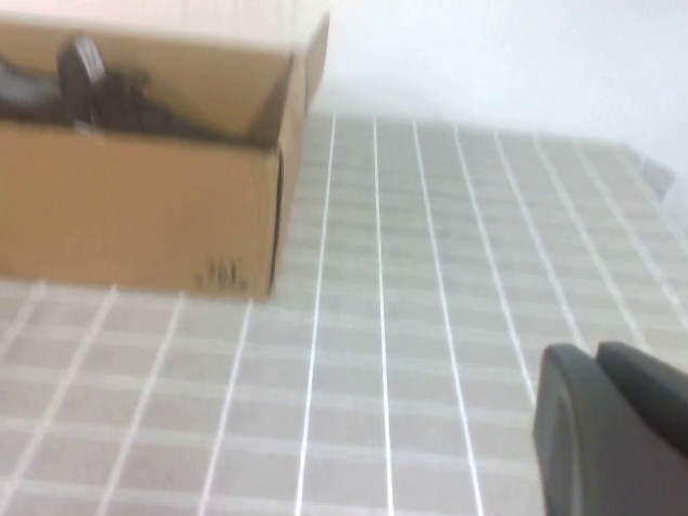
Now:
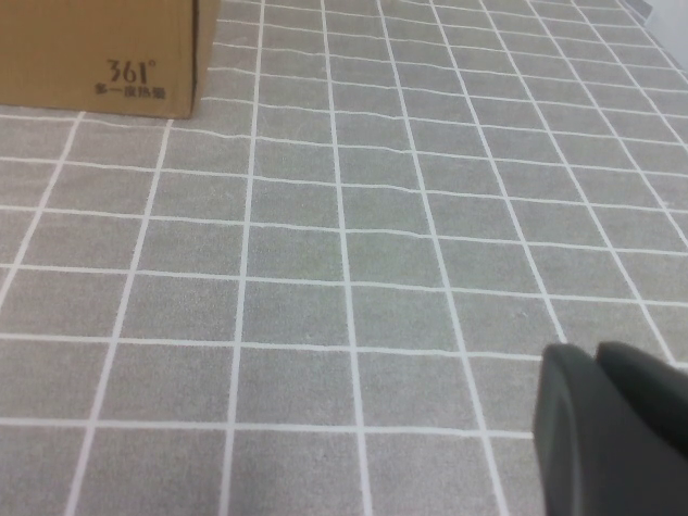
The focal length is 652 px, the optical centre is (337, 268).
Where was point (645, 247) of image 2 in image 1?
hidden
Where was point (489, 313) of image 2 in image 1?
out of view
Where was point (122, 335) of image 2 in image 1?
out of view
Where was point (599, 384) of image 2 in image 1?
on the gripper
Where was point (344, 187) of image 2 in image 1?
[390, 367]
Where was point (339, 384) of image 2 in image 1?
out of view
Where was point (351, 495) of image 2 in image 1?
out of view
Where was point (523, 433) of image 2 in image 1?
out of view
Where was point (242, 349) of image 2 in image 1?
out of view
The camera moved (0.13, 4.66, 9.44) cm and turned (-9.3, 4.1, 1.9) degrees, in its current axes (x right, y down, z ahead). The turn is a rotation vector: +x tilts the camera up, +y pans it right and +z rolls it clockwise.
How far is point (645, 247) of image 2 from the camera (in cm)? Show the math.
In image 1: hidden, so can't triangulate
Depth by eye: about 43.4 cm
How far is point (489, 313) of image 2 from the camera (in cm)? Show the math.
In image 1: out of view, so can't triangulate
Depth by eye: about 36.6 cm
